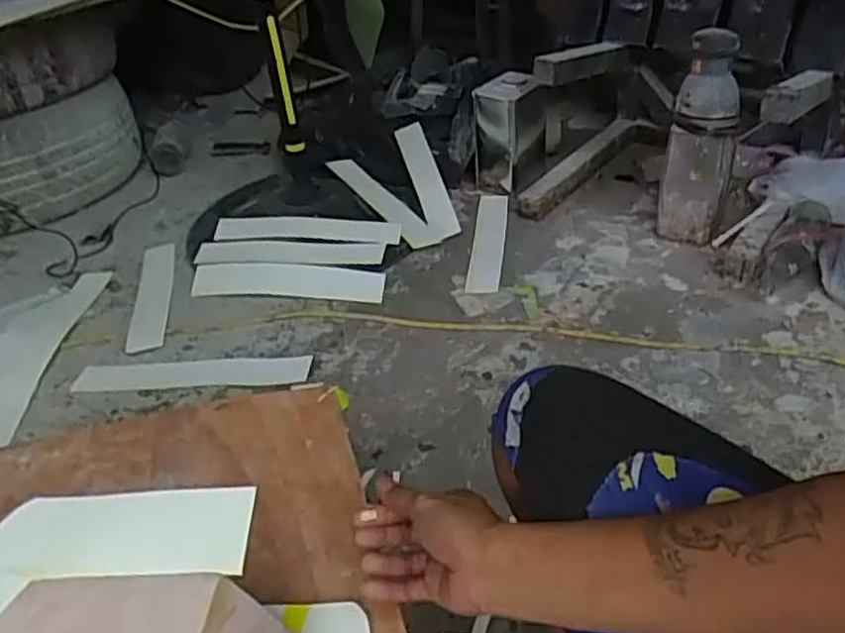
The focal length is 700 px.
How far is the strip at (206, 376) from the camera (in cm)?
112.9
